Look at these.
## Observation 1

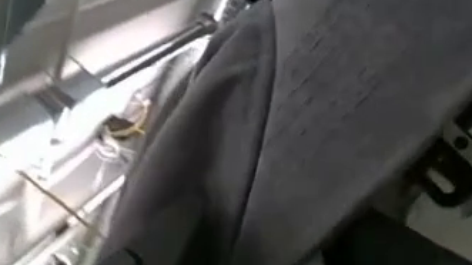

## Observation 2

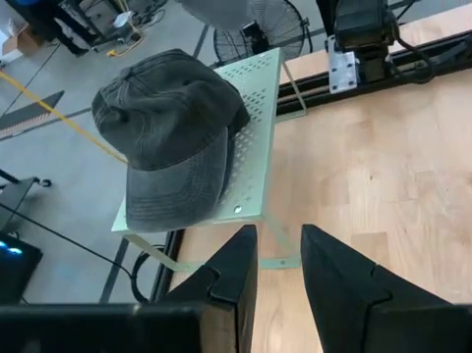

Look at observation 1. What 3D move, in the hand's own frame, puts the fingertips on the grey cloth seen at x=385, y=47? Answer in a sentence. To bring the fingertips to the grey cloth seen at x=385, y=47, the gripper must move 26 mm right, 37 mm up and 2 mm forward.
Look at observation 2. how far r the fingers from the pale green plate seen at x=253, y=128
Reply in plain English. Distance from the fingertips to the pale green plate seen at x=253, y=128: 344 mm.
